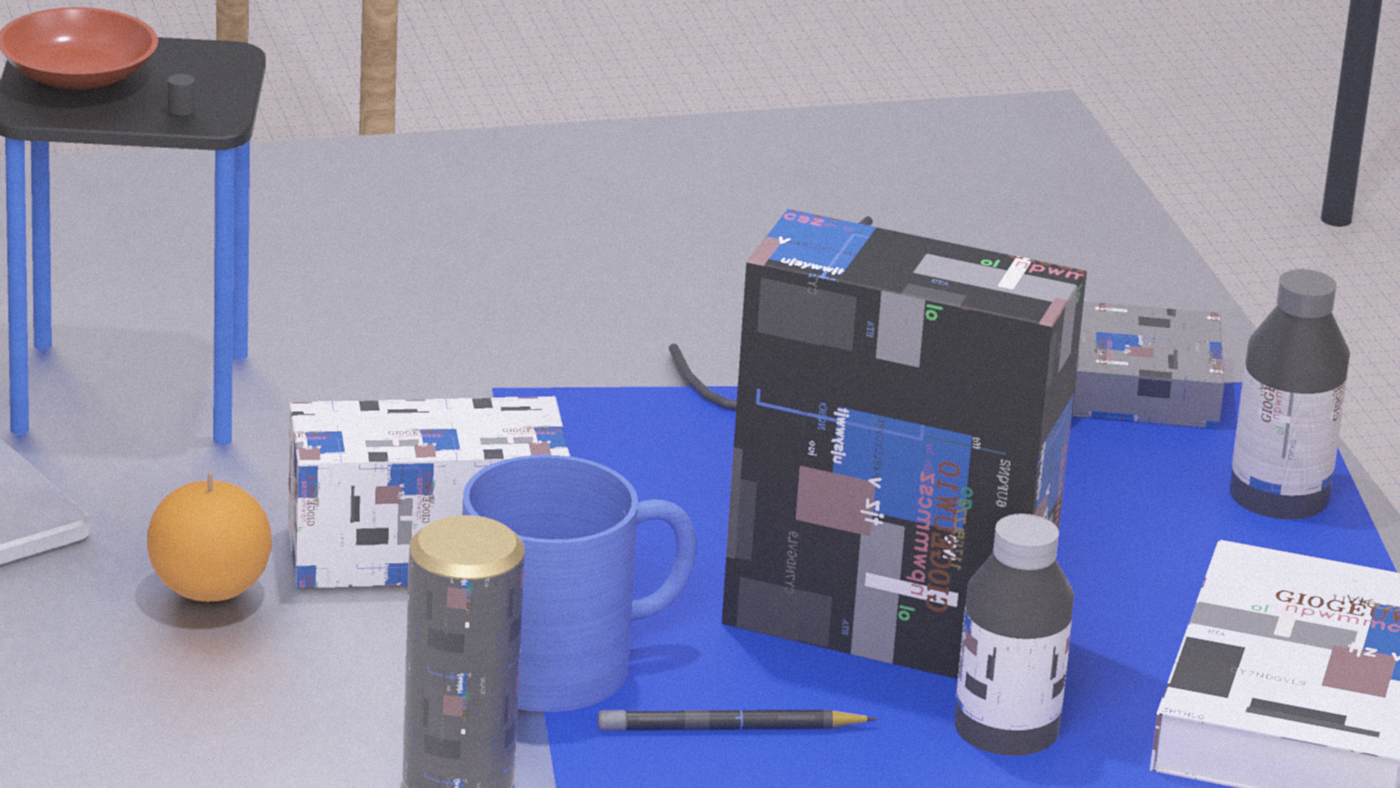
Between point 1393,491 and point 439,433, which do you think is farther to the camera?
point 1393,491

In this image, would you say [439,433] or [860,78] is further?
[860,78]

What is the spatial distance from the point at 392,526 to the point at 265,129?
1.88 m

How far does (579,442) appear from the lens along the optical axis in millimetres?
2486

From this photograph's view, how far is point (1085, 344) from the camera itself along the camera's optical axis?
8.375ft

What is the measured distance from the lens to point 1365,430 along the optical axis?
3796mm

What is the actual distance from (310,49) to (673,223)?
1.66 meters

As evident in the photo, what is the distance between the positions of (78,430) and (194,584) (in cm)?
20.2

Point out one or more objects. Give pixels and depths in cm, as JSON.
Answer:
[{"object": "bowl", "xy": [77, 46], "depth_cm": 244.4}]

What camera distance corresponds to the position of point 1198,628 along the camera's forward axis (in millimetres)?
2290

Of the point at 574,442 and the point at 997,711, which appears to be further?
the point at 574,442

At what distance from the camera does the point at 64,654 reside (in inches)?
89.54

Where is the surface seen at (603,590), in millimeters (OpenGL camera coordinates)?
(-46, -94, -2231)

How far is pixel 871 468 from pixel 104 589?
394 mm

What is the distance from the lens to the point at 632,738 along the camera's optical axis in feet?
7.33

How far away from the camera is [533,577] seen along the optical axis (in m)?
2.22

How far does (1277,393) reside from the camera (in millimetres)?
2422

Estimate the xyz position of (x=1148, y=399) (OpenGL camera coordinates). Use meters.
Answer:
(0.245, -0.003, -2.532)
